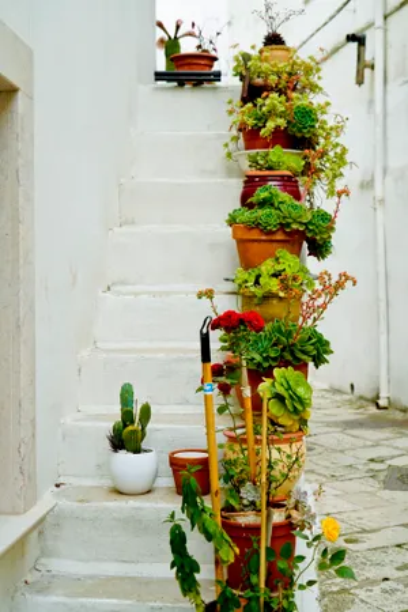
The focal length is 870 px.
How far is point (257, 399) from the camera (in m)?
3.53
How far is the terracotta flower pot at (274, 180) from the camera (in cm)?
420.3
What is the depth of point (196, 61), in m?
6.36
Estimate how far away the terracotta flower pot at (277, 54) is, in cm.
525.0
